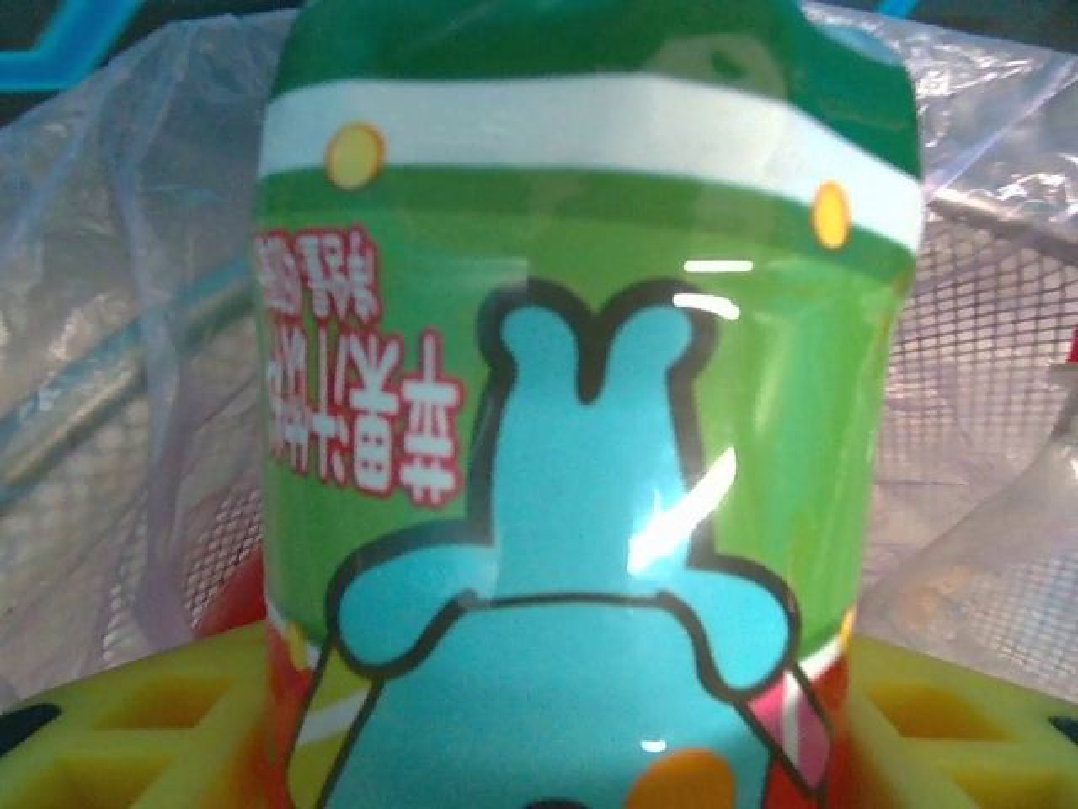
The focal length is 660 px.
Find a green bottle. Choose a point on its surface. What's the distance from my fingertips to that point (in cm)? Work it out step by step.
Where the fingertips would meet: at (547, 644), depth ≈ 9.3 cm
Green bottle: at (585, 248), depth ≈ 5.3 cm
Forward = object depth - fingertip depth = 5.3 - 9.3 = -4.0 cm
Right of the fingertips ≈ 0.2 cm
Down from the fingertips ≈ -4.7 cm
Distance = sqrt(forward^2 + right^2 + down^2) = sqrt((-4.0)^2 + 0.2^2 + (-4.7)^2) = 6.2 cm
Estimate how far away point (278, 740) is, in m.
0.06
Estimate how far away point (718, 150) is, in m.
0.05
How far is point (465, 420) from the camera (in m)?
0.05
